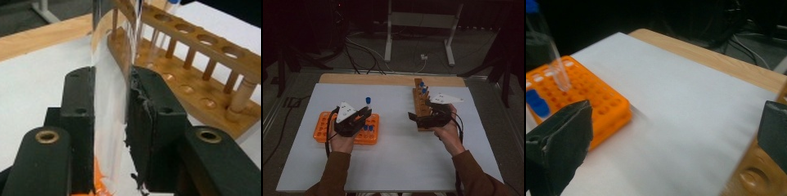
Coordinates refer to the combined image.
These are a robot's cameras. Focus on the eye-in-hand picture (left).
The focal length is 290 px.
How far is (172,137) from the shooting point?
0.257 feet

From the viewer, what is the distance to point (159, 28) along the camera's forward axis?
33.9cm

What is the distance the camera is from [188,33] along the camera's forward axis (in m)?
0.325

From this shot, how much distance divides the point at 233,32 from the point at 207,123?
0.267 metres

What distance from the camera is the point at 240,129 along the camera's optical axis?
1.076 feet

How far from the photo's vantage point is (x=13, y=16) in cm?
179.1

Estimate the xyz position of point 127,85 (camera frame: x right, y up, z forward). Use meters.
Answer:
(-0.001, 0.004, 0.082)

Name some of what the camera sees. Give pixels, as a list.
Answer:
- clear test tube (114, 56)

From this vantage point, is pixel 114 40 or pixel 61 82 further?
pixel 61 82

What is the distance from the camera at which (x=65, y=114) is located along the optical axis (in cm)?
7.6

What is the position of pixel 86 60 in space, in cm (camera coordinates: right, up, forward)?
(-6.4, 5.5, 41.0)

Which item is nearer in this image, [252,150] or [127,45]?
[127,45]

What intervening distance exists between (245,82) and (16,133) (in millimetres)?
237

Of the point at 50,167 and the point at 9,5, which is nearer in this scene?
the point at 50,167

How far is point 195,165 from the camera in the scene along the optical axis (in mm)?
69

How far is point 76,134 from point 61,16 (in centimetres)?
193.5

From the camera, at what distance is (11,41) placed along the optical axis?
1.494ft
